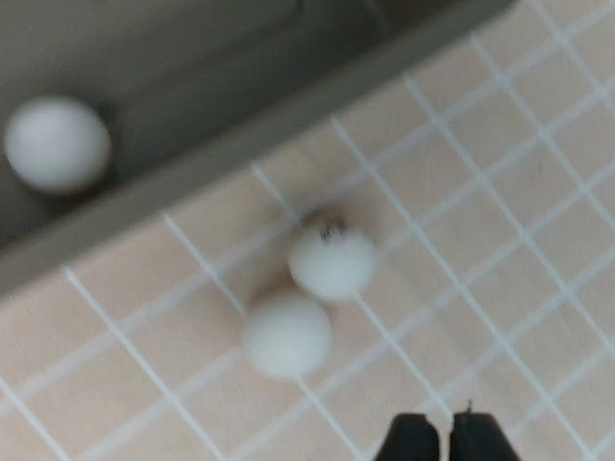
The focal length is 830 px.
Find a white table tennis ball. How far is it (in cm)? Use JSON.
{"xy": [56, 134], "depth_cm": 33.2}
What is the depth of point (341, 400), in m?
0.388
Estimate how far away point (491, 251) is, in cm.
42.7
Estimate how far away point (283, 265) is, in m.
0.388
